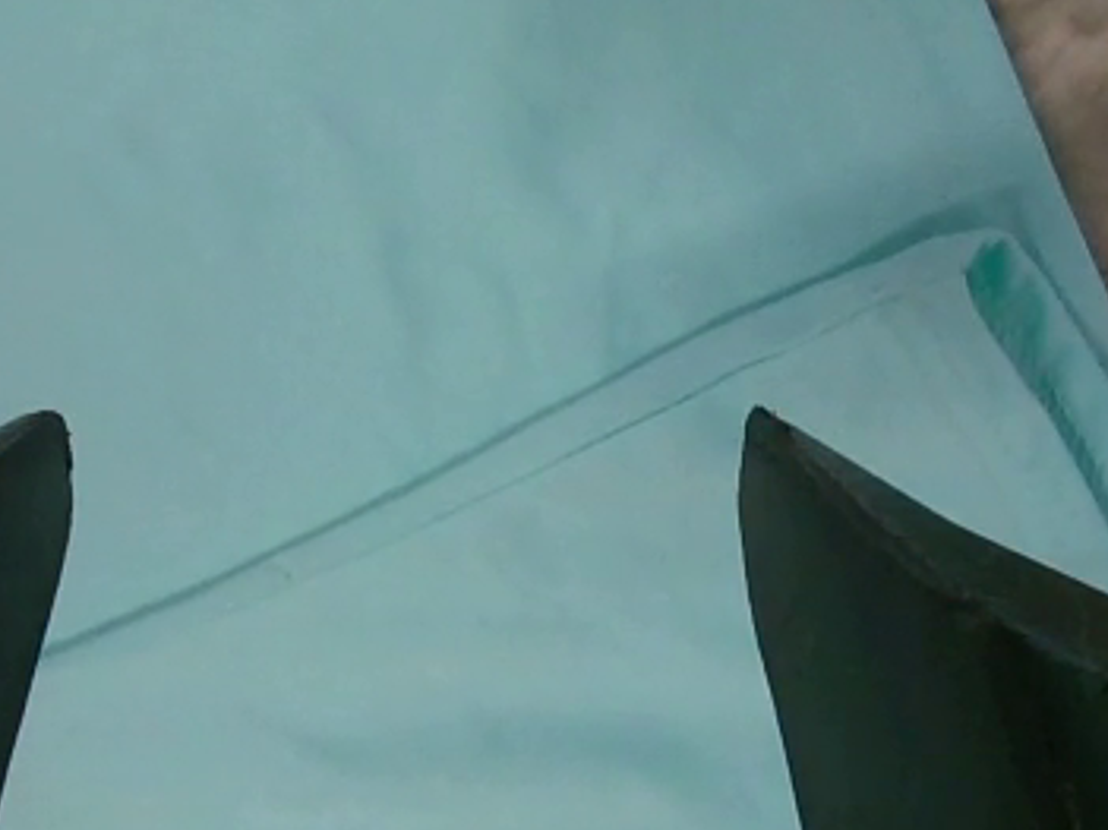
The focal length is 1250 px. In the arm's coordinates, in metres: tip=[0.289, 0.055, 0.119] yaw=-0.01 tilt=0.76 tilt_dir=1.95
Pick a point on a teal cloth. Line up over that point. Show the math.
Teal cloth: pixel (348, 23)
Spot straight below the gripper: (605, 292)
Error right in the picture: about -0.054 m
Error up in the picture: about 0.053 m
Picture right, in the arm's axes = (cos(yaw), sin(yaw)) = (cos(-0.01), sin(-0.01)) = (1.000, -0.010)
Picture up, in the arm's axes = (-sin(yaw), cos(yaw)) = (0.010, 1.000)
Move = error right * picture right + error up * picture up = -0.054 * (1.000, -0.010) + 0.053 * (0.010, 1.000) = (-0.053, 0.054) m
New position = tip + move = (0.289, 0.055) + (-0.053, 0.054) = (0.236, 0.109) m
Distance to move = sqrt((-0.053)^2 + 0.054^2) = 0.076 m
Lined up to begin with (within 0.02 m)? 0.076 >= 0.02, so no
